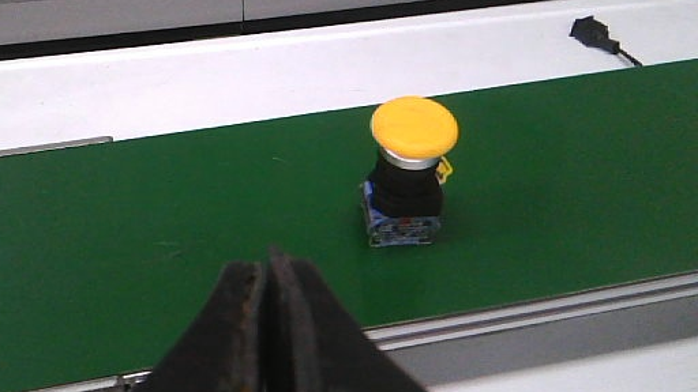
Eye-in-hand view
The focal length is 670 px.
Could a parallel gripper set to 3in close around the yellow button near column 412, row 127? Yes or no?
Yes.

Guess how far the yellow button near column 412, row 127 is from the lens. Give it in inches.
12

what is distance between the green conveyor belt near column 100, row 244 and the yellow button near column 412, row 127
Give it in inches.
7

